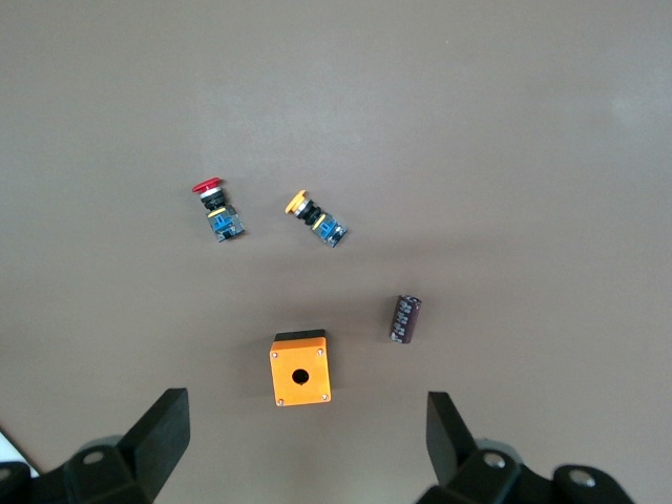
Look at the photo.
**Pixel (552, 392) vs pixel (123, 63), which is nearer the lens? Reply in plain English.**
Pixel (123, 63) sits closer.

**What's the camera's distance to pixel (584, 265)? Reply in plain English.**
That's 0.567 meters.

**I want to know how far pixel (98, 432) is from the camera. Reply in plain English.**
0.592 meters.

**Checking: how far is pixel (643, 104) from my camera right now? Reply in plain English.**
Roughly 0.531 meters from the viewpoint.

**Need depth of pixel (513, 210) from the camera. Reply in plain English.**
Somewhere near 0.551 meters.

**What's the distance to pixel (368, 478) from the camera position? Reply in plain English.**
0.615 meters or so.

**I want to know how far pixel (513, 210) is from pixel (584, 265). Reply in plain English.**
Roughly 0.131 meters in a straight line.

